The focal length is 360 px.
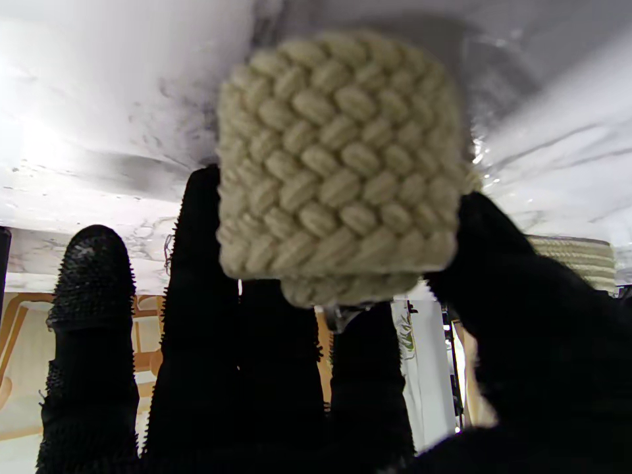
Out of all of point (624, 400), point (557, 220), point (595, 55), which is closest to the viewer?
point (624, 400)

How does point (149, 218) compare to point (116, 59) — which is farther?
point (149, 218)

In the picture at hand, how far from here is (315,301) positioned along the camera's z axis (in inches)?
2.65

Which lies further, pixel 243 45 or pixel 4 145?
pixel 4 145

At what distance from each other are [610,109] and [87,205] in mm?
164

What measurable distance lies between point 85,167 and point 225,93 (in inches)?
2.34

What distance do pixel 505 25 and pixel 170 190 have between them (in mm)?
102

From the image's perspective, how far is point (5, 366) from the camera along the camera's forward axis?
16.83 inches

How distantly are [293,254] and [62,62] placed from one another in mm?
55

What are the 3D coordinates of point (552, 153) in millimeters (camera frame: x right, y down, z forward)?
(71, -26, 120)

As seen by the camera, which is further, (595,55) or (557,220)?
(557,220)

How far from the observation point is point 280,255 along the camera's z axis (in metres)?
0.06

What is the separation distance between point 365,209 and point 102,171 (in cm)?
8.6

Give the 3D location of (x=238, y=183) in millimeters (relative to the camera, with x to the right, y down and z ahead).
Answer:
(-14, -10, 65)

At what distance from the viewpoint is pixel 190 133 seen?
8.8 centimetres

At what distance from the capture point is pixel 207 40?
0.06 metres

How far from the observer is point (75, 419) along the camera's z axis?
7.9 centimetres

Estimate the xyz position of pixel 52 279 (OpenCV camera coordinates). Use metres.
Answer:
(-0.238, 0.039, 0.296)

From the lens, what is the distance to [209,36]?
0.06 meters

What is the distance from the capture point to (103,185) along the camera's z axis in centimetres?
11.3

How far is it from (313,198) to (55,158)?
81 mm

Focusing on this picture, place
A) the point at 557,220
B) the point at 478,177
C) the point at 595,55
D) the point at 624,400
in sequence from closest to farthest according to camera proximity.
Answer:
the point at 624,400
the point at 595,55
the point at 478,177
the point at 557,220

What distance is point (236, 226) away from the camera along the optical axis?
0.216 feet
